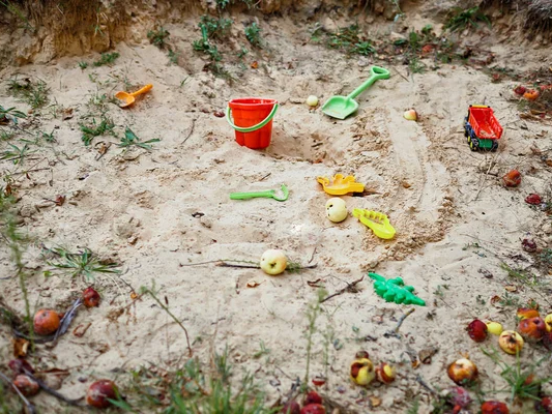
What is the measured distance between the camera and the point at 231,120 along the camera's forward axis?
397 cm

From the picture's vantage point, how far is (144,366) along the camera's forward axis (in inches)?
81.0

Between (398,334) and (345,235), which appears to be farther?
(345,235)

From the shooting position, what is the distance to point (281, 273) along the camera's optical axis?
8.59 feet

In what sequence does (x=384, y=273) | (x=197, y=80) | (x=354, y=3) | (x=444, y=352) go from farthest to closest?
1. (x=354, y=3)
2. (x=197, y=80)
3. (x=384, y=273)
4. (x=444, y=352)

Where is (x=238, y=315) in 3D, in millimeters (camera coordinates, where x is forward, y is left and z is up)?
(2339, 182, -530)

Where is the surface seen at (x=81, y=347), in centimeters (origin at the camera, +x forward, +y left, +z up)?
(214, 87, -63)

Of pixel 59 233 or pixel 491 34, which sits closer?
pixel 59 233

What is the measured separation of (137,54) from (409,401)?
382 cm

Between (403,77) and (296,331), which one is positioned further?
(403,77)

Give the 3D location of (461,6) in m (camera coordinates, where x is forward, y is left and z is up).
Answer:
(5.26, -2.05, 2.21)

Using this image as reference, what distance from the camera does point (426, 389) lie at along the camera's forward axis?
2.07 m

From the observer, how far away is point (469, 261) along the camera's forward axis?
276cm

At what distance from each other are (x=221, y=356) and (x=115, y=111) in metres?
2.61

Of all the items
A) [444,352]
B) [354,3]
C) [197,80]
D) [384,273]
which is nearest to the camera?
[444,352]

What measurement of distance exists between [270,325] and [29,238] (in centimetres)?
148

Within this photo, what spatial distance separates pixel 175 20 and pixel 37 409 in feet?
13.1

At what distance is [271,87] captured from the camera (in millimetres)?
4653

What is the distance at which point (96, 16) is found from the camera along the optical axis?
14.0 ft

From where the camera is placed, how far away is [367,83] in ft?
14.5

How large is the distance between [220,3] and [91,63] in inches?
58.2

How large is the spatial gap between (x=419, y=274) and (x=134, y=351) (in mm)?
1554

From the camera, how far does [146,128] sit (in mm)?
3911
